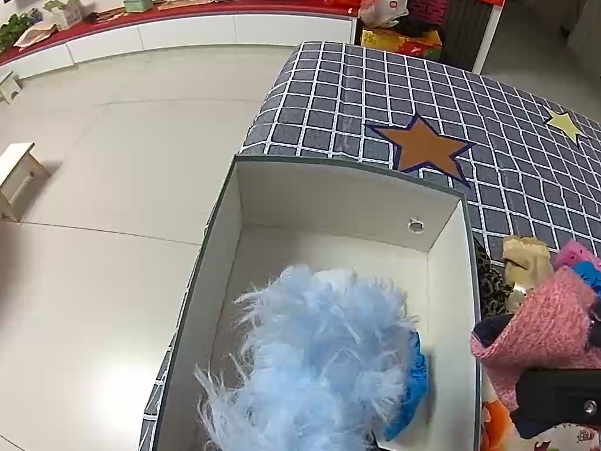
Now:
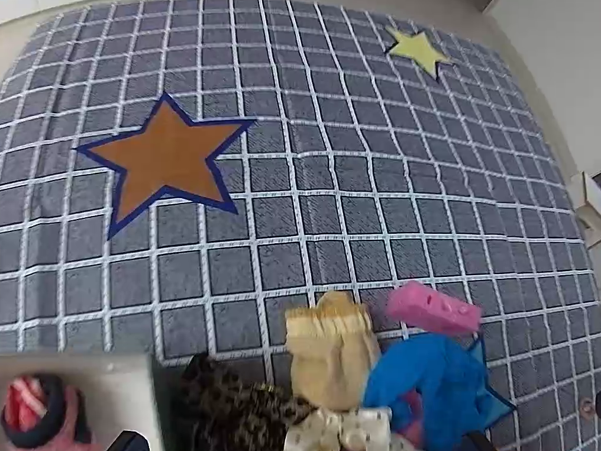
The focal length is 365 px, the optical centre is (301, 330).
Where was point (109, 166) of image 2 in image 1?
[389, 141]
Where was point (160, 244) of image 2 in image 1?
hidden
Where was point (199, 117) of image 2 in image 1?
[442, 133]
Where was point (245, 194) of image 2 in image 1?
[474, 180]
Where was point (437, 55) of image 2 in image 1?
[577, 130]
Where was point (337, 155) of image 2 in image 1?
[523, 174]
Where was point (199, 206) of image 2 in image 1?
[448, 178]
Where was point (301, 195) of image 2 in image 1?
[505, 190]
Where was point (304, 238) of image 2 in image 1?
[508, 211]
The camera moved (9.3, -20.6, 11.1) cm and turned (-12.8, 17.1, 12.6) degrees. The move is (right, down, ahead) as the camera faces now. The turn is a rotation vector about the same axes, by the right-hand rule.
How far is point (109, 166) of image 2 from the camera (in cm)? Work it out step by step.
Match in image 1: (389, 141)
Lens distortion: too large to triangulate
Depth ≈ 25.3 cm
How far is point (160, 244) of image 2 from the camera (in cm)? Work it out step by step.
Match in image 1: hidden, so can't triangulate
Depth ≈ 25.6 cm
